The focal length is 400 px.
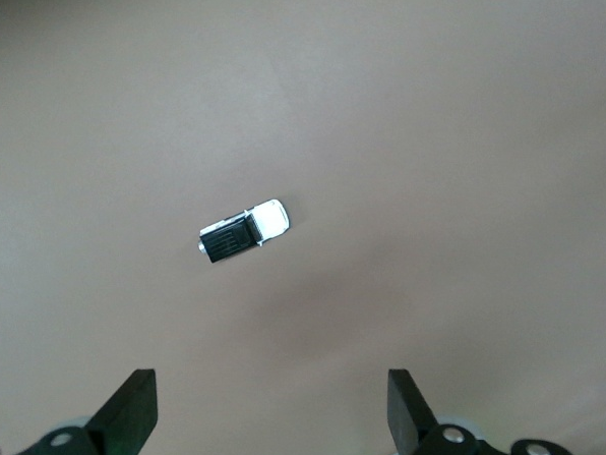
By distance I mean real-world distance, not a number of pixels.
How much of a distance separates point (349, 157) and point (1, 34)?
1.665ft

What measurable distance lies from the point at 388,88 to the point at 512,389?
528 millimetres

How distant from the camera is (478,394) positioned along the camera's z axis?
653 millimetres

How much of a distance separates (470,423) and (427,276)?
274 mm

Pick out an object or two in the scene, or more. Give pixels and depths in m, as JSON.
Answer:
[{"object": "jeep", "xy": [243, 231], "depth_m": 0.547}]

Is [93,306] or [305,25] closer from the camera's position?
[305,25]

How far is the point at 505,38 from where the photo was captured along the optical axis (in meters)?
0.556

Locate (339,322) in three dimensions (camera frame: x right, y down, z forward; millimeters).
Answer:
(57, 149, 622)

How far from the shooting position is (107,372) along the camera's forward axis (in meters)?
0.621

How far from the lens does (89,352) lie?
2.016ft

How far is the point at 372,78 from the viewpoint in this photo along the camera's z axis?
55.9 cm

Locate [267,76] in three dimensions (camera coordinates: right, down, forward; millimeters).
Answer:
(-50, -212, 553)

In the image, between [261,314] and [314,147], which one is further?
[261,314]

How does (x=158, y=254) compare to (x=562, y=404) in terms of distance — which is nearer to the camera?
(x=158, y=254)

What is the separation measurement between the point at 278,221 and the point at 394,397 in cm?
42.7

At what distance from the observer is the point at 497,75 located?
56.5cm

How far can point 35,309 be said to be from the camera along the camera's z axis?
599mm

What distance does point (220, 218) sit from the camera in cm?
58.7
